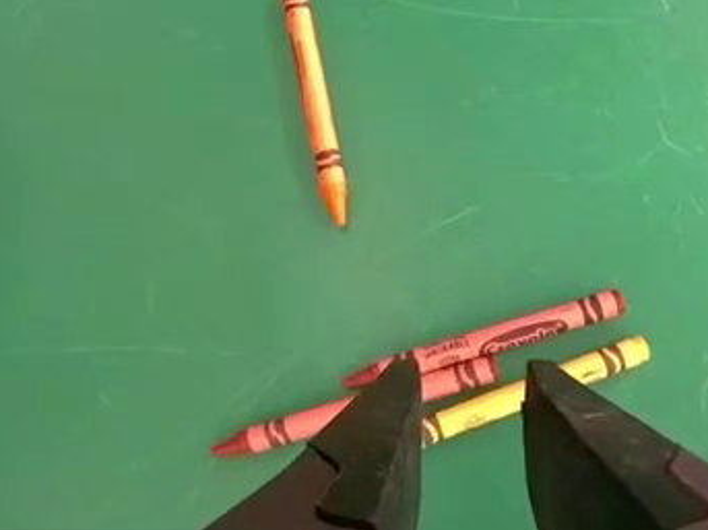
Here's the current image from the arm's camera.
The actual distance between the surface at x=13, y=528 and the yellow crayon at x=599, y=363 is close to 7.4 inches.
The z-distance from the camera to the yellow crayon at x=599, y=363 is 7.9 inches.
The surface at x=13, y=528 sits 8.5 inches from the camera.
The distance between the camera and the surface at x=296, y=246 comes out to 8.9 inches.
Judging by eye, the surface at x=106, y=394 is 8.7 inches from the camera.
